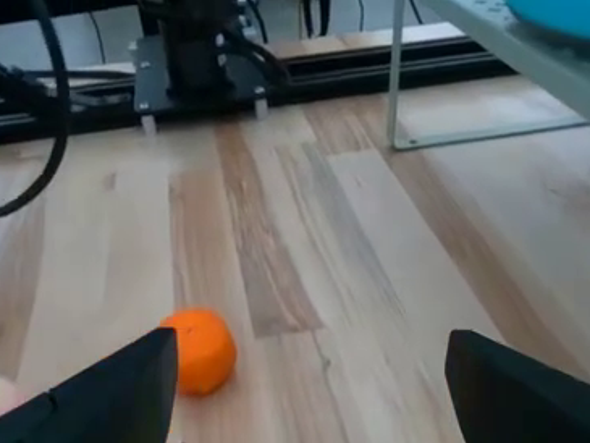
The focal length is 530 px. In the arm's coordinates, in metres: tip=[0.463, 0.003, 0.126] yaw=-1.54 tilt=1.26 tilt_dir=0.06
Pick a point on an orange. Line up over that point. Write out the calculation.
Orange: pixel (207, 354)
Going straight down, the gripper lands: below the picture
Gap right in the picture ≈ -0.049 m
Gap up in the picture ≈ 0.098 m
Picture right, in the arm's axes = (cos(yaw), sin(yaw)) = (cos(-1.54), sin(-1.54)) = (0.031, -1.000)
Picture up, in the arm's axes = (-sin(yaw), cos(yaw)) = (1.000, 0.031)
Move = gap right * picture right + gap up * picture up = -0.049 * (0.031, -1.000) + 0.098 * (1.000, 0.031) = (0.096, 0.052) m
Goal = tip + move = (0.463, 0.003) + (0.096, 0.052) = (0.559, 0.055) m
Distance to move = sqrt(0.096^2 + 0.052^2) = 0.109 m
Already lined up (within 0.02 m)? 0.109 >= 0.02, so no
